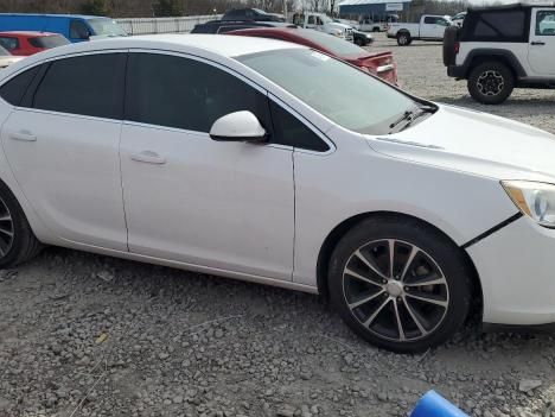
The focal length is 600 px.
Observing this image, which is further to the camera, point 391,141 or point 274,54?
point 274,54

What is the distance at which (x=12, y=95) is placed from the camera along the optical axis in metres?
4.05

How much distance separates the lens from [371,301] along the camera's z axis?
316 cm

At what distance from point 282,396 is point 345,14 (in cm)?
8028

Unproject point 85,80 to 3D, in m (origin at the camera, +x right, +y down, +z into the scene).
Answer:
(-1.24, -0.83, 3.83)

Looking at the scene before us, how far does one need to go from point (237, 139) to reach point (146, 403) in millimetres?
1369

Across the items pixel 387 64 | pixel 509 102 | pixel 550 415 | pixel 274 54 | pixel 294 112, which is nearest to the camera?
pixel 550 415

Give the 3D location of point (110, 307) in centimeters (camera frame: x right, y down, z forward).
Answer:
(-104, 61, 375)

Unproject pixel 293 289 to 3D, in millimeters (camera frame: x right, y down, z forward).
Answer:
(91, 456, 3384)

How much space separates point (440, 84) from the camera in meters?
15.4

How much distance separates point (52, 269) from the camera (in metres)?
4.30

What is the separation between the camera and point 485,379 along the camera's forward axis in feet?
9.60

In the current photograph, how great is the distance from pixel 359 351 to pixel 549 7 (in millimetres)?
10447

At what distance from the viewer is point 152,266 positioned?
4.26 m

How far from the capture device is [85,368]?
3.13 m

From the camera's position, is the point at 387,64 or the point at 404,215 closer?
the point at 404,215

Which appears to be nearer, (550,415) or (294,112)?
(550,415)

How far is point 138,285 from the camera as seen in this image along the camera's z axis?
402cm

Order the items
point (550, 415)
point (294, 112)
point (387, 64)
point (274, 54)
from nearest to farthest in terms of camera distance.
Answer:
point (550, 415) → point (294, 112) → point (274, 54) → point (387, 64)

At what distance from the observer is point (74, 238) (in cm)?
394

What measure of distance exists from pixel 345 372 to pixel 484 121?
6.24 feet

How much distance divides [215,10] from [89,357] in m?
69.6

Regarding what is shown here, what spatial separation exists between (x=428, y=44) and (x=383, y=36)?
12.6 metres
